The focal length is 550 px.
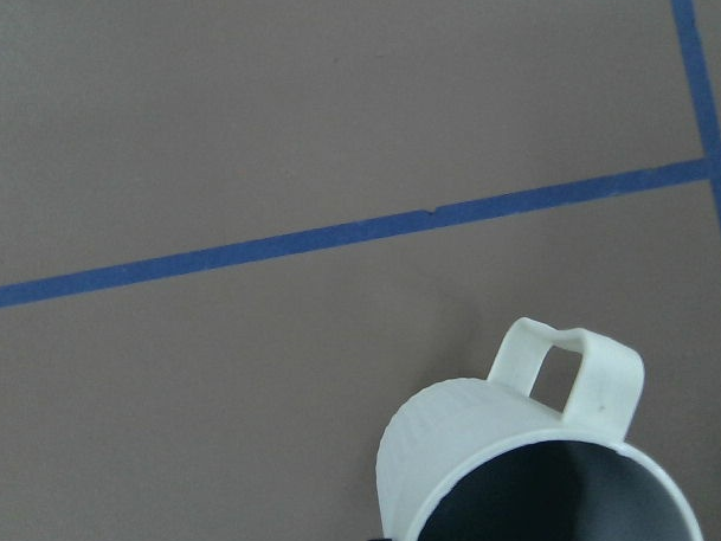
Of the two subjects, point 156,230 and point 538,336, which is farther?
point 156,230

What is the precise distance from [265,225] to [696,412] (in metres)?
0.215

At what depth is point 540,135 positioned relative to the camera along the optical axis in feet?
0.840

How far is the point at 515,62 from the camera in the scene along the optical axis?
0.258m

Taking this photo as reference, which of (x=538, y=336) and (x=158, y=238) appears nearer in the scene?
(x=538, y=336)

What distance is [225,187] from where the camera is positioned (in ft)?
0.849

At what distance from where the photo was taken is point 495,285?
25.4cm

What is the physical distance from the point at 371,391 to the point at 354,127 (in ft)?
0.404

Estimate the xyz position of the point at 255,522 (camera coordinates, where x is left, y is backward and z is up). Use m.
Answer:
(0.049, -0.253, -0.117)

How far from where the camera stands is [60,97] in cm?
26.2

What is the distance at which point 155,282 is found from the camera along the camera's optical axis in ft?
0.846

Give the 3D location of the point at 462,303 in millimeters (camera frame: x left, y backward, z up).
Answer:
(-47, -254, -15)

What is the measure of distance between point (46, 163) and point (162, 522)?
0.581ft

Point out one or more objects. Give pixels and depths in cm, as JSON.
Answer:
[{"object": "cup", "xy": [477, 450], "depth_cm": 16.4}]

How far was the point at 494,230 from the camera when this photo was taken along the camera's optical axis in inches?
10.05

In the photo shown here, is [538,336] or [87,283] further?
[87,283]

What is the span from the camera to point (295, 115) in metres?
0.259

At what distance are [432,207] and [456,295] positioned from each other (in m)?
0.042
